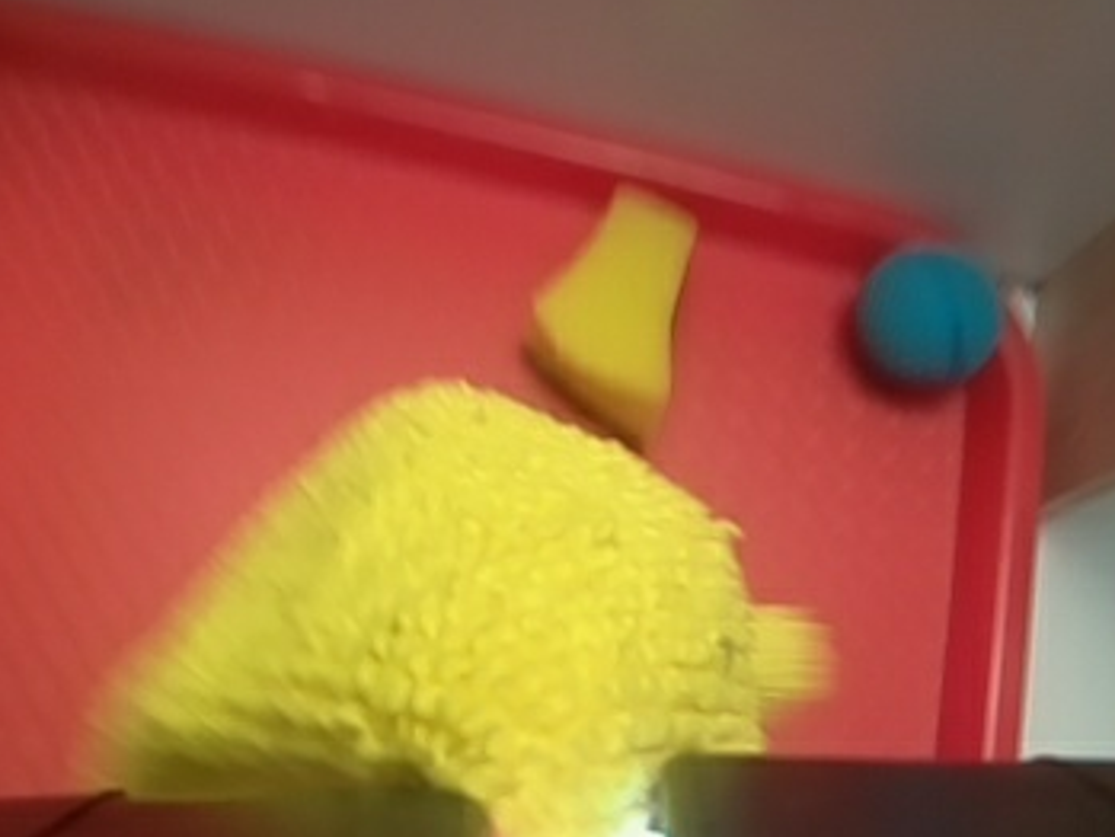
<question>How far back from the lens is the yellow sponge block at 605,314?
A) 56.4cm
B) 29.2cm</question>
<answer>B</answer>
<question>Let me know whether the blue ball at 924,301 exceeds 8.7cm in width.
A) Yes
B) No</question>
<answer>B</answer>
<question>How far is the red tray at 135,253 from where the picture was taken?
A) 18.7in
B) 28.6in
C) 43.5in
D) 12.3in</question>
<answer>D</answer>
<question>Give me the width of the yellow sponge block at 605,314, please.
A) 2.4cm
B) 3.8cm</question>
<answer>B</answer>
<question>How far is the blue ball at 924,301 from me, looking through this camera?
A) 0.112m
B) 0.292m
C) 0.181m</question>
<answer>B</answer>
